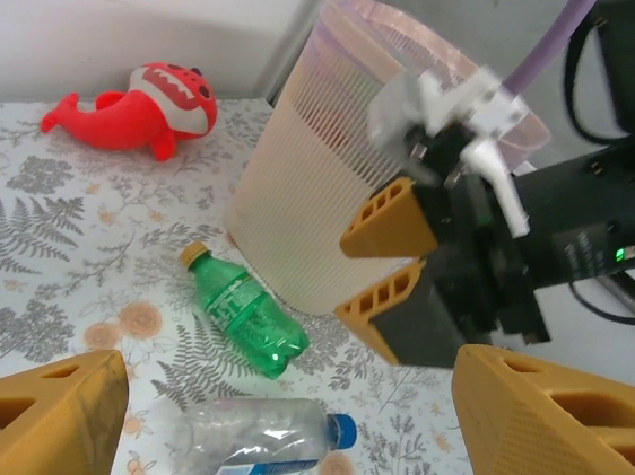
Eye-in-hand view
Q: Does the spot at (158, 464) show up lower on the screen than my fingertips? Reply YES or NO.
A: YES.
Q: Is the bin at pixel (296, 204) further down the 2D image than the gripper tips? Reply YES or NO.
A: NO.
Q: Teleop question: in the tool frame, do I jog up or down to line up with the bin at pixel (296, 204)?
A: Down.
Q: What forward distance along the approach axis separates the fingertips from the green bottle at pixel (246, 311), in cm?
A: 27.5cm.
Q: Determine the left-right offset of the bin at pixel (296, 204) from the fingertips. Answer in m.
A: 0.010m to the right.
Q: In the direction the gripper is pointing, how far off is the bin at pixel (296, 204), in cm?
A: 34.8cm.
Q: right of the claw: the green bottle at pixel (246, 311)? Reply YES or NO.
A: NO.
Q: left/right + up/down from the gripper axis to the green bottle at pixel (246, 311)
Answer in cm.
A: 3.8cm to the left; 20.7cm down.
